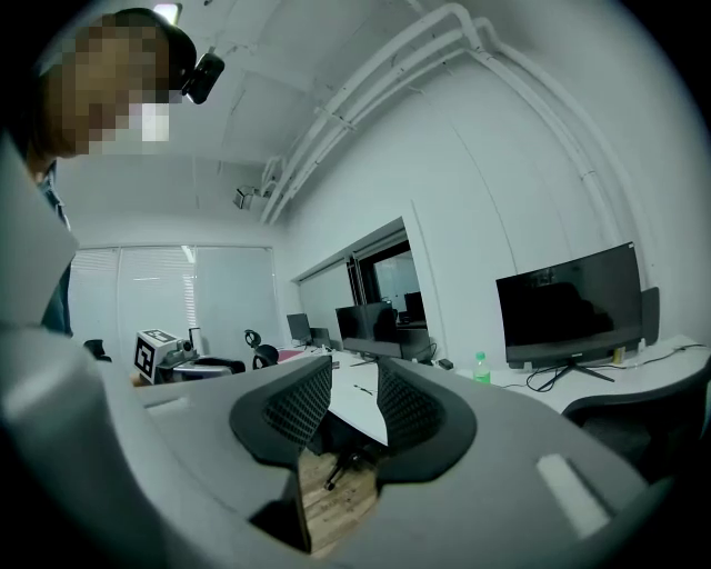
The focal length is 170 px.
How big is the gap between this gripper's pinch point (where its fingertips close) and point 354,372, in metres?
1.146

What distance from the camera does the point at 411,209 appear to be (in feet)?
3.482

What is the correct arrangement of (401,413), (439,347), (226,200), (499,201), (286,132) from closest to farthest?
(401,413)
(499,201)
(439,347)
(286,132)
(226,200)

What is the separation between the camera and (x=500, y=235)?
70.3 centimetres

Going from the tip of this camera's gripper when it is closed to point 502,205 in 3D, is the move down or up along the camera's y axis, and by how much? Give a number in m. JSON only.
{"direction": "up", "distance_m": 0.448}

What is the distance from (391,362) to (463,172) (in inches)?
45.56

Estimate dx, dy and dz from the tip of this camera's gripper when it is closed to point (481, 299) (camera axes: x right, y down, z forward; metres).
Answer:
(0.690, 0.053, 0.686)

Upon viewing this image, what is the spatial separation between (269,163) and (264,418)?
260.1 centimetres

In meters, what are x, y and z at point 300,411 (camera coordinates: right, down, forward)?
(-0.030, 0.070, 0.074)

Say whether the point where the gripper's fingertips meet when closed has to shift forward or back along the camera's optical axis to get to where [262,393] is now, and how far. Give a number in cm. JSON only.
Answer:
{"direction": "back", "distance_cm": 5.0}

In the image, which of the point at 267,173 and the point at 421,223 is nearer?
the point at 421,223

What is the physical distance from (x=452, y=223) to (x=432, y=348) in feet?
2.517

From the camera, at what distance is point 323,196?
1847mm

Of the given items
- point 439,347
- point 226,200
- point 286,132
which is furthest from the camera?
point 226,200

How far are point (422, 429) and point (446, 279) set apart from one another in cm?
101.3

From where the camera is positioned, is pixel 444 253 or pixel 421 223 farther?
pixel 421 223

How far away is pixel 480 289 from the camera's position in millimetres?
796

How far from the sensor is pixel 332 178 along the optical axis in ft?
5.631

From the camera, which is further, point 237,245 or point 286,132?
point 237,245

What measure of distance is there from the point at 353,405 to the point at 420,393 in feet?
2.798

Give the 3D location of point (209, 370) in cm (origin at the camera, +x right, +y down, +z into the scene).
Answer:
(-21.6, 13.3, 18.2)

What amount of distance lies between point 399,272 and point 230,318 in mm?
2340

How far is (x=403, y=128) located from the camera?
1.034m

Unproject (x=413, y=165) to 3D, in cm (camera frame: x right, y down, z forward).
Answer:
(40.8, -81.8, 102.5)

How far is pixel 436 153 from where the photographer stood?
2.950 feet

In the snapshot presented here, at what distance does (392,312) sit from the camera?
95.2cm

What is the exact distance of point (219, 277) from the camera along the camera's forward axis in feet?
6.693
